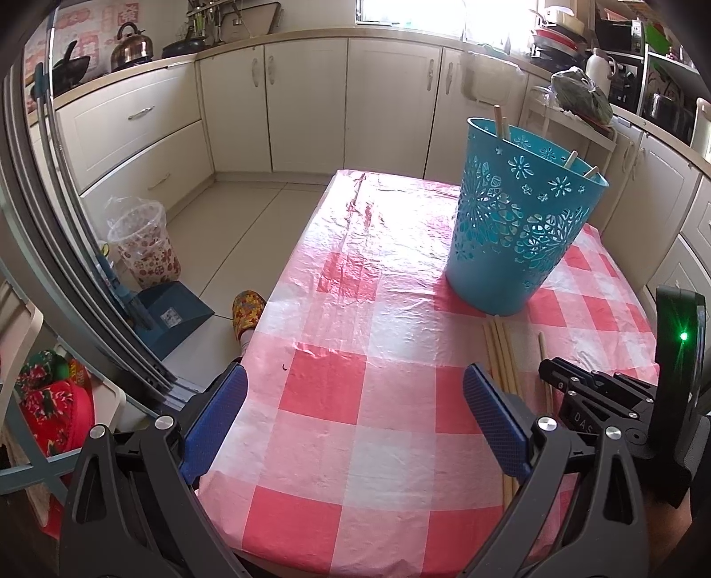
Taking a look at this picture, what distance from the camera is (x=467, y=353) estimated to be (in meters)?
0.213

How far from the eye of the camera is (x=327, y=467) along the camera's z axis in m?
0.146

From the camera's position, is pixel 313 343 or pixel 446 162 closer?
pixel 313 343

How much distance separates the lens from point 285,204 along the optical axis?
46.25 inches

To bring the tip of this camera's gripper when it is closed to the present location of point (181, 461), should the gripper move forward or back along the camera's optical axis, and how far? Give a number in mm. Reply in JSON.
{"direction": "back", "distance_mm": 77}

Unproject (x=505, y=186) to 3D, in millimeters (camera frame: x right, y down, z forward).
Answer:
(105, -71, 159)

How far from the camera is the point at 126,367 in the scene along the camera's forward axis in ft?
1.365

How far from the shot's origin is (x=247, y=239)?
99.7 cm

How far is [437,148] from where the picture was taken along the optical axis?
1026 millimetres

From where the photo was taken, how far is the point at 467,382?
0.105 metres

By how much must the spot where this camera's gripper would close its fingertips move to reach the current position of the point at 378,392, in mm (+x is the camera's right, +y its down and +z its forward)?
(18, 40, 56)

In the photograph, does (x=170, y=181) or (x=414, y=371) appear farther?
(x=170, y=181)

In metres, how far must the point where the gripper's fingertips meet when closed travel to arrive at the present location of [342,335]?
0.089

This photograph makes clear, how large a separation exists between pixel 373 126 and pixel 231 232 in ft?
2.438

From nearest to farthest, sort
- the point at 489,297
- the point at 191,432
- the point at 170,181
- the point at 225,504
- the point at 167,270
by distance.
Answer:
the point at 191,432 < the point at 225,504 < the point at 489,297 < the point at 167,270 < the point at 170,181

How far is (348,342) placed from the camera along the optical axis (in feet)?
0.705

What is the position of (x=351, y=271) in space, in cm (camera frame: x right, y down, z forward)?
(-0.2, -1.7, 27.0)

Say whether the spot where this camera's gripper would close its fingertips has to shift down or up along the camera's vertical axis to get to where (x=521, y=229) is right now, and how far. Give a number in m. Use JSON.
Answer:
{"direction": "up", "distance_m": 0.078}

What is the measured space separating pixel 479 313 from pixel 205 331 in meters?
0.729

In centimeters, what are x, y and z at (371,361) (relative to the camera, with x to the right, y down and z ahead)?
(1.4, 5.6, 20.5)

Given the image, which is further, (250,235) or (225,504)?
(250,235)

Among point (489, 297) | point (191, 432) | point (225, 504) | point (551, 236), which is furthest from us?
point (489, 297)

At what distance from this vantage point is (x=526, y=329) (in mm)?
231

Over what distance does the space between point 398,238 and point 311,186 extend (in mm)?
1107

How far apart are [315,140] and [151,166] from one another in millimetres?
749

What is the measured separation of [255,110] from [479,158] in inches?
49.00

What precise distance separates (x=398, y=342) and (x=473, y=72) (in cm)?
101.7
